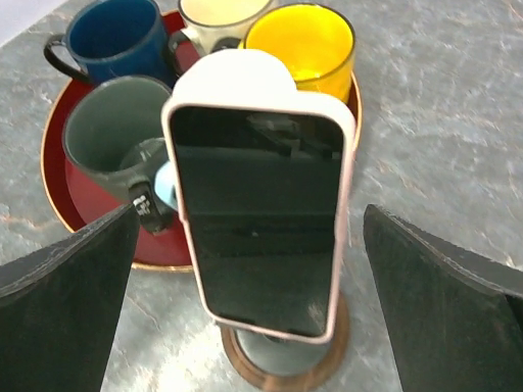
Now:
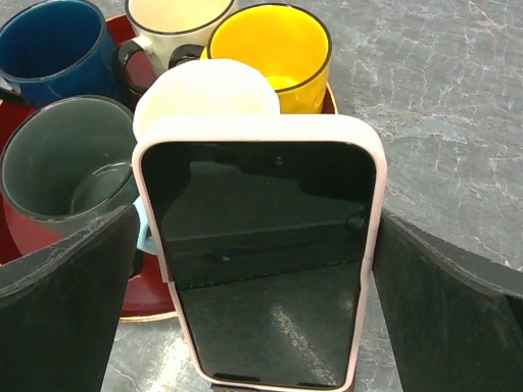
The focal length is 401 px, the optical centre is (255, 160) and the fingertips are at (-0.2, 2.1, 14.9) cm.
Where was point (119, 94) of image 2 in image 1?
[166, 77]
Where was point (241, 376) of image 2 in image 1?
[241, 317]
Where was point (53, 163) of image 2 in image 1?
[108, 132]
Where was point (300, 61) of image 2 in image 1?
[326, 56]
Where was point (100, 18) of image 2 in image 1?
[156, 11]
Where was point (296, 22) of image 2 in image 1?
[325, 21]
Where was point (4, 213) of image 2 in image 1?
[65, 172]
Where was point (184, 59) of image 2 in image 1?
[222, 49]
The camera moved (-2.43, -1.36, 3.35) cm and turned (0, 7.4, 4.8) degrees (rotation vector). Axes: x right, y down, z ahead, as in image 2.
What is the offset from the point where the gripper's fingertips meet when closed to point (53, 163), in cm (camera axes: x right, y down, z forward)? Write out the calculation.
In image 1: (108, 132)
Lens distortion: small
Corrected for the turn = (108, 132) rotated by (0, -7.4, -4.8) degrees = (44, 146)
Disparity in y = 146 - 163 = -17 px
Pixels from centre = 146 - 160 = -14 px
Depth = (focal length * move down - pixels from centre * move ahead) / disparity = (401 * (-1.36) - (-14) * 3.35) / (-17) = (-545.36 - (-46.9)) / (-17) = -498.46 / (-17) = 29.3 cm
Right of the camera: about -14.9 cm
Down from the camera: about 0.3 cm
Offset = (right, down, depth) - fingertips = (-14.9, 0.3, 29.3) - (-0.2, 2.1, 14.9) = (-14.7, -1.8, 14.4) cm
Is that point where the fingertips would close? no
